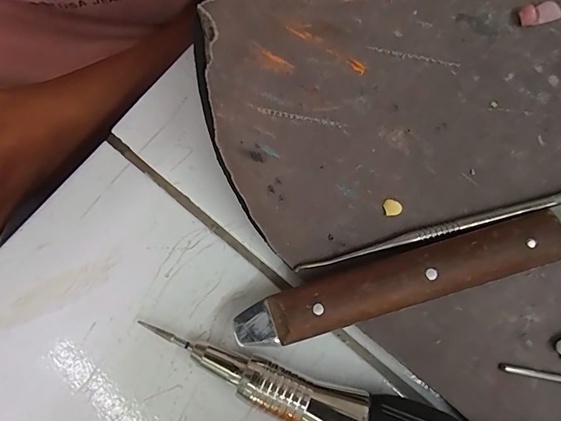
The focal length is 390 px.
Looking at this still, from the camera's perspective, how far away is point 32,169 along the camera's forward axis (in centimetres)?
17.4

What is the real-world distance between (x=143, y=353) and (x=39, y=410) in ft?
0.114

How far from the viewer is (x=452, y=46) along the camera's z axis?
136mm

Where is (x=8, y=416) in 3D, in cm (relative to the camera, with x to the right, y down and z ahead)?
(-8.3, 6.3, 12.2)

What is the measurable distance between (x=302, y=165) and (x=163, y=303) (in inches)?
2.50

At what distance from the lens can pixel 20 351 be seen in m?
0.125

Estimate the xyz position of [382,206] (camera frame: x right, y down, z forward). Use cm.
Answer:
(3.4, -0.1, 12.8)

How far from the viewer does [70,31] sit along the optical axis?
0.284 meters

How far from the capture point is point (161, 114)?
137 millimetres

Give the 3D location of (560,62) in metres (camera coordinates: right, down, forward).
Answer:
(0.098, -0.052, 0.135)

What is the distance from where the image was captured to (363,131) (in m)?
0.132

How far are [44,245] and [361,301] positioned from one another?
10.3 centimetres

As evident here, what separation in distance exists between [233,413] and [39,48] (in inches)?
11.75

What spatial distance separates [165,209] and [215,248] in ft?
0.070

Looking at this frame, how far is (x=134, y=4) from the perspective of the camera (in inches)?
9.86

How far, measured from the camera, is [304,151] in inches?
5.16

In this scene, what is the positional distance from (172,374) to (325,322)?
53mm

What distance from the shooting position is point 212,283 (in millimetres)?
128
